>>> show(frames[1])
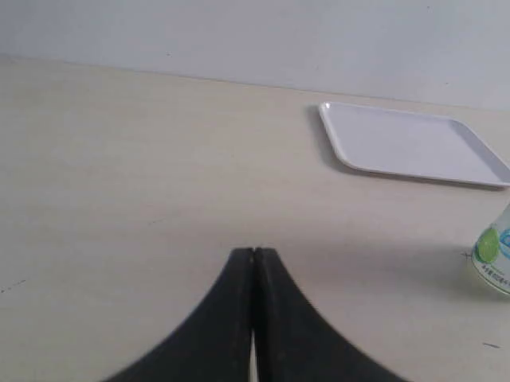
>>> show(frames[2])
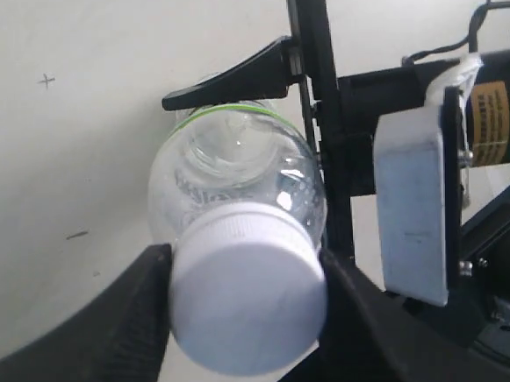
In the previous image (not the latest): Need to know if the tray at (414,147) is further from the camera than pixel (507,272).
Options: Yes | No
Yes

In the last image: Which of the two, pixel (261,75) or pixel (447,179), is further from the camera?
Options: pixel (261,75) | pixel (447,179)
pixel (261,75)

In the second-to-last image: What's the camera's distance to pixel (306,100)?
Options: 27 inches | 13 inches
27 inches

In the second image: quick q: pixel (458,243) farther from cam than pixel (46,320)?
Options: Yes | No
No

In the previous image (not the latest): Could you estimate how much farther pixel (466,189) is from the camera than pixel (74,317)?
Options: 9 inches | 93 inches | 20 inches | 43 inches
9 inches

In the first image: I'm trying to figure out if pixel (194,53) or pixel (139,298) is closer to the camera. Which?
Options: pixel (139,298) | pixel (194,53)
pixel (139,298)

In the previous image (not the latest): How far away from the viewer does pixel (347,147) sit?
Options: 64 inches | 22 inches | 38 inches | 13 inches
22 inches

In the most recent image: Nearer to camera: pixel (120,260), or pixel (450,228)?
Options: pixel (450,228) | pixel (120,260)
pixel (450,228)

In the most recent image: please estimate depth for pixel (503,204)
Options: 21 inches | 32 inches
21 inches

